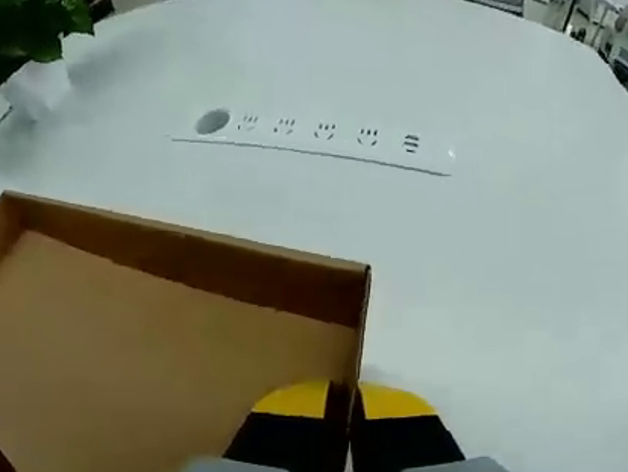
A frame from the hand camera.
Give the depth of the desk at column 504, row 234 relative to the camera. Measure in centimetres. Leave out the unit. -> 23.1
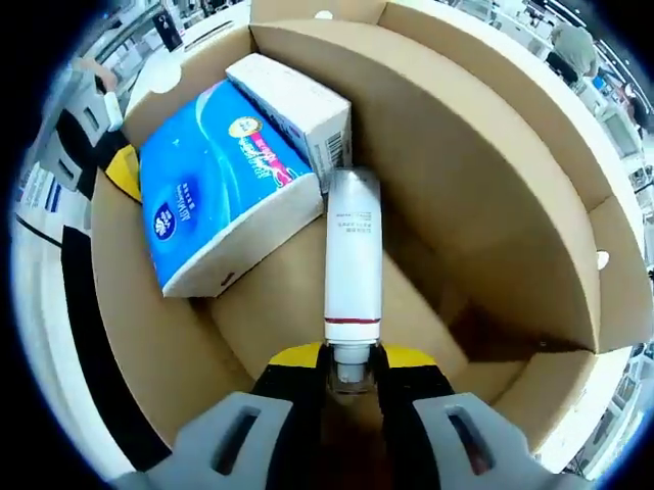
Give the depth of the tube at column 352, row 255 relative to the camera. Measure in centimetres. Leave out the unit. -> 10.3
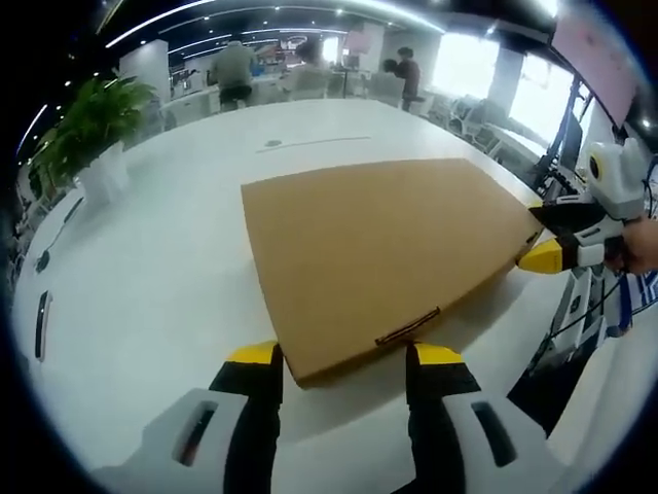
Give the depth of the flat brown cardboard shoe box at column 380, row 252 relative to the camera. Measure in centimetres. Leave out the unit. -> 13.0
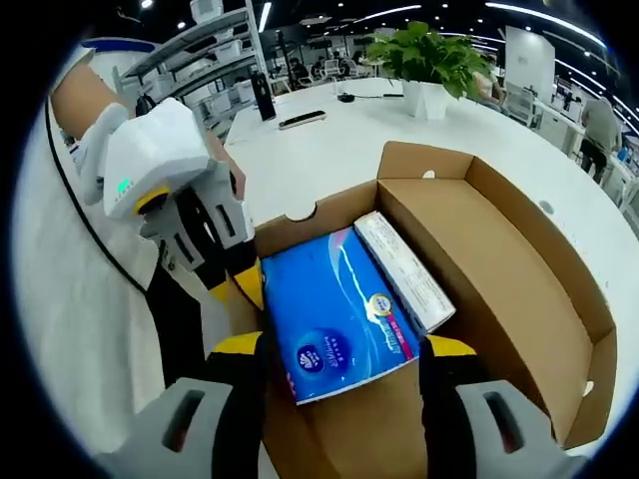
Give the depth of the white pot at column 426, row 102 relative to the camera. Measure in centimetres. Leave out the unit. -> 45.8
